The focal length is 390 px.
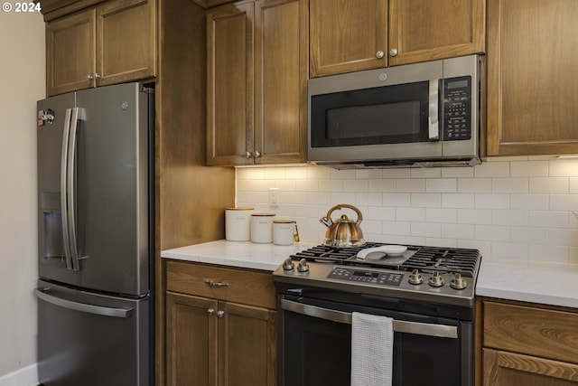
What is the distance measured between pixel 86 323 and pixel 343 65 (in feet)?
6.34

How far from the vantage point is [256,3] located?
7.05ft

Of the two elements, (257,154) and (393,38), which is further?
(257,154)

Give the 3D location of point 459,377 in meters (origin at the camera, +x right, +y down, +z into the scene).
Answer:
(0.58, 0.63, 1.33)

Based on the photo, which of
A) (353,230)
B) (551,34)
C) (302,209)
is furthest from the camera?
(302,209)

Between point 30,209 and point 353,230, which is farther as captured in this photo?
point 30,209

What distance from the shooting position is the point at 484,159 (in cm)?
180

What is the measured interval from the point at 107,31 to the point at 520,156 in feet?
7.25

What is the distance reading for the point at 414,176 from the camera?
2092mm

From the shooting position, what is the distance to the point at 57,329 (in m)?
2.29

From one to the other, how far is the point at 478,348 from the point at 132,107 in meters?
1.86

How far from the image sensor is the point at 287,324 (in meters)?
1.66

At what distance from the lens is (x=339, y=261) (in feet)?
5.56

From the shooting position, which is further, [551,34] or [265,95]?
[265,95]

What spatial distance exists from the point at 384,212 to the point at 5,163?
7.30ft

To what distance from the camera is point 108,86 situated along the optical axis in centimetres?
211

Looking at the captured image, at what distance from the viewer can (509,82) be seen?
1.59 m

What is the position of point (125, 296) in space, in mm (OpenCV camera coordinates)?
(-859, 540, 2047)

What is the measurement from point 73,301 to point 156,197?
0.77 metres

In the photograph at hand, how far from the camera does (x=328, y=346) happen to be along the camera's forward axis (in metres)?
1.56

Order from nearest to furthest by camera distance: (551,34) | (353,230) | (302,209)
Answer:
(551,34) < (353,230) < (302,209)

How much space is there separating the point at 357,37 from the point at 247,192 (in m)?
1.20

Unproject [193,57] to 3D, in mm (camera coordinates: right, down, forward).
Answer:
(-546, -776, 2238)
